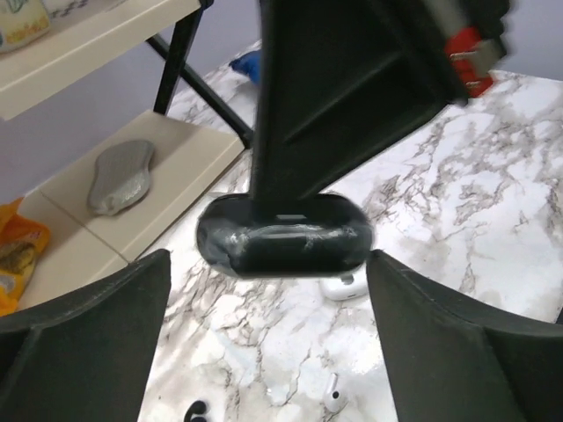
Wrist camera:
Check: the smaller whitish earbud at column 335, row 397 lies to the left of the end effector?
no
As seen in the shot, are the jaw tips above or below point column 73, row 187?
below
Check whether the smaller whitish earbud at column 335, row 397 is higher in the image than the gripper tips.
no
